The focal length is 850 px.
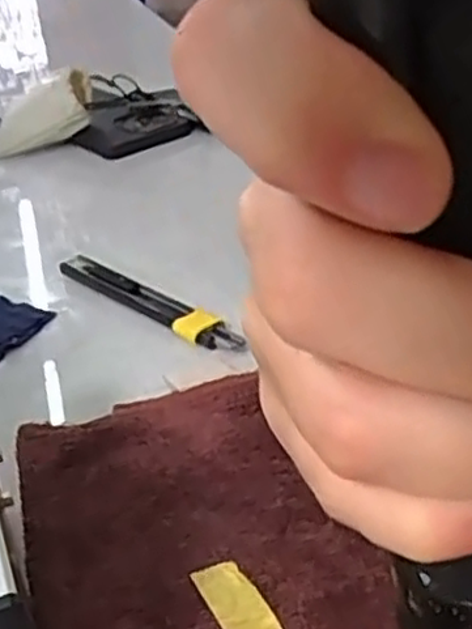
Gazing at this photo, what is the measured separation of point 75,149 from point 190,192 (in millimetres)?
116

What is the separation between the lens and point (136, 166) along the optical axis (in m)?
0.650

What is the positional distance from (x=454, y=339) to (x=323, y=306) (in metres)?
0.017

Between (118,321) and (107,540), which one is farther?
(118,321)

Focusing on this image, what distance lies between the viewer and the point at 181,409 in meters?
0.347

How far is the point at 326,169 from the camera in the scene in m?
0.104

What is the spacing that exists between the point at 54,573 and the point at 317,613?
0.289 ft

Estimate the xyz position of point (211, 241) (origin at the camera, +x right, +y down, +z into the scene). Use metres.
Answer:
(-0.016, -0.045, 0.534)

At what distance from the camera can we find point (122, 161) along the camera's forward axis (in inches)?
25.51

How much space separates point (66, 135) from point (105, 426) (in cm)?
38.7

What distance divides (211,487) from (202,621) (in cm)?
6.3

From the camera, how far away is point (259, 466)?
310mm

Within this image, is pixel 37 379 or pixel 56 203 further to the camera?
pixel 56 203

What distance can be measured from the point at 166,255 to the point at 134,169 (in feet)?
0.537

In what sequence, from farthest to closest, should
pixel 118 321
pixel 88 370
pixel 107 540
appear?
pixel 118 321 → pixel 88 370 → pixel 107 540

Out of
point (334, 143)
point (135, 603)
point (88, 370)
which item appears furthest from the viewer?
point (88, 370)

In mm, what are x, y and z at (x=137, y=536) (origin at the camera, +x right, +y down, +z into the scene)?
(-33, 75, 284)

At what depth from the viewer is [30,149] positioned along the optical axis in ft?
2.192

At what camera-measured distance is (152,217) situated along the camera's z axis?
0.569 meters

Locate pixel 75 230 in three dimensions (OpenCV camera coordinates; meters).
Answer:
(-0.104, -0.054, 0.555)

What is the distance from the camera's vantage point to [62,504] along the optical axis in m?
0.300

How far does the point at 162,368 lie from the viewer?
0.393 metres

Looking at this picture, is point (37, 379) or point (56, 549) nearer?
point (56, 549)
